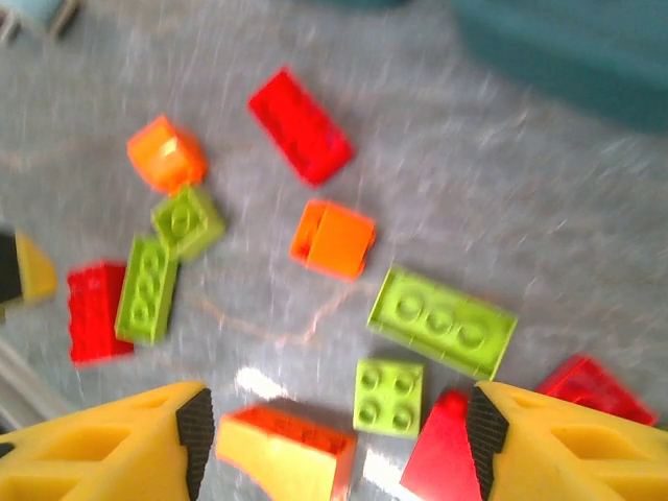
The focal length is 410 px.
The distance from the fingertips to the smooth orange wedge located at (286,454) is 118 millimeters.
